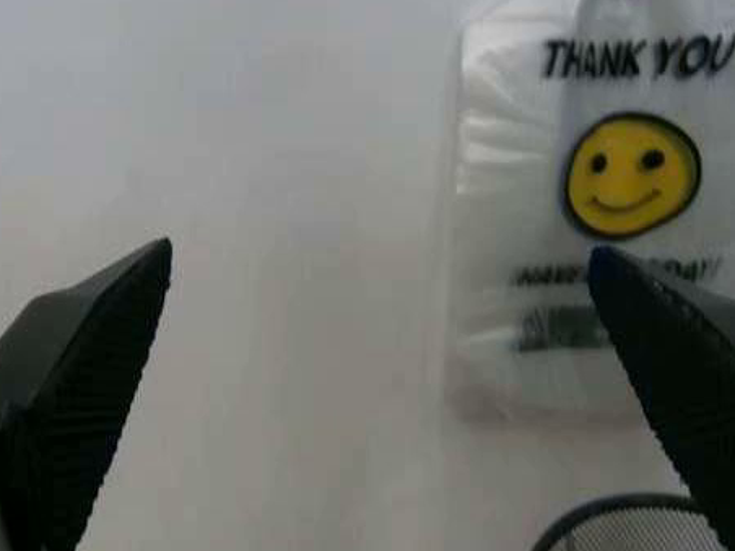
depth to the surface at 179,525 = 578 mm
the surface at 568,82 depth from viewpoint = 463 mm
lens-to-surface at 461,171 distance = 480 mm
